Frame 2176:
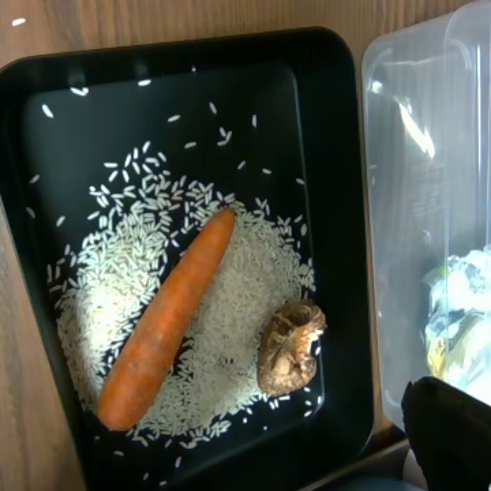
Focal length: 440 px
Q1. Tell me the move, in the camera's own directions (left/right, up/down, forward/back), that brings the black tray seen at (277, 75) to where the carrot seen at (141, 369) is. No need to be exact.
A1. Left: 8 cm, down: 16 cm and back: 2 cm.

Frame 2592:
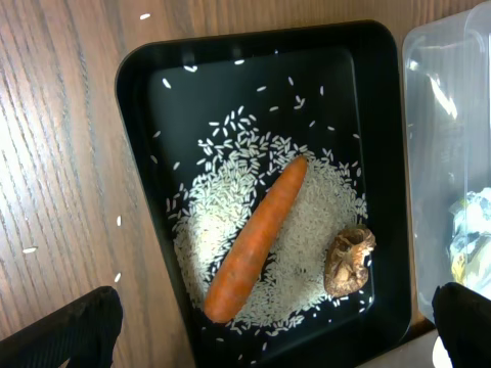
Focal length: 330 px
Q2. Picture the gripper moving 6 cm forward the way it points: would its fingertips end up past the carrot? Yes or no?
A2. No.

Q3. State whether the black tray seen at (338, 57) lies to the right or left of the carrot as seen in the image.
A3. Right.

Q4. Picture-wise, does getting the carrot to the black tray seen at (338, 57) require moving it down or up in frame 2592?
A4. Up.

